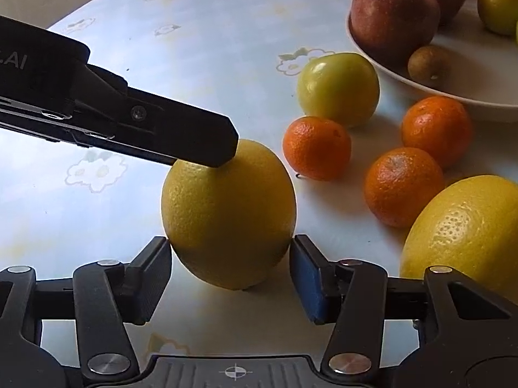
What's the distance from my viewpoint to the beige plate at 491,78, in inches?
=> 9.6 inches.
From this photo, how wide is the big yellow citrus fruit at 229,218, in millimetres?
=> 45 millimetres.
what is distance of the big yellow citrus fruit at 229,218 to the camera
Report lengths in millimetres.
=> 128 millimetres.
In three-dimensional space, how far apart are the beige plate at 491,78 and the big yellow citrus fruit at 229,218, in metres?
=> 0.230 metres.
